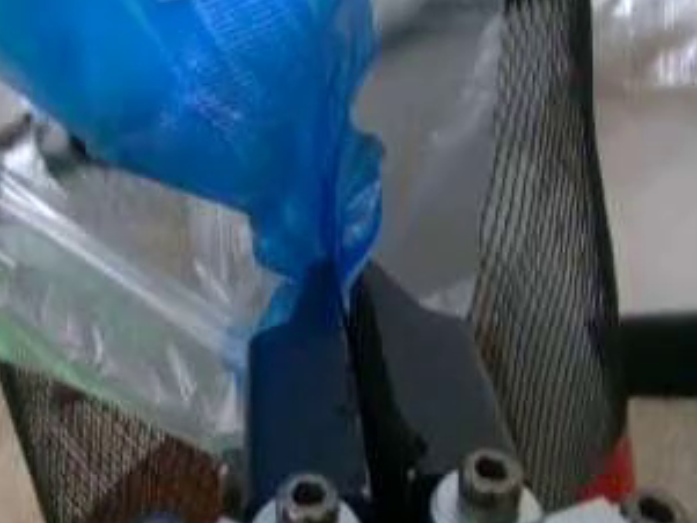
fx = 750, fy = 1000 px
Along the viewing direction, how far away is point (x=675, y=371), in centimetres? 59.3
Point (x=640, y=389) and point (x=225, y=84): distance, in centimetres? 55.3
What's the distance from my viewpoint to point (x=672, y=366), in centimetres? 59.3
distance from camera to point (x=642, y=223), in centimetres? 58.4
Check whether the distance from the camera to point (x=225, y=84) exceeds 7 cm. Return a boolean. True
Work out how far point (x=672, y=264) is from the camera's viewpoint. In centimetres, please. 58.0
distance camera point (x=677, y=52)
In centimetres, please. 50.7
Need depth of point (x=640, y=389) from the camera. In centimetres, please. 60.7
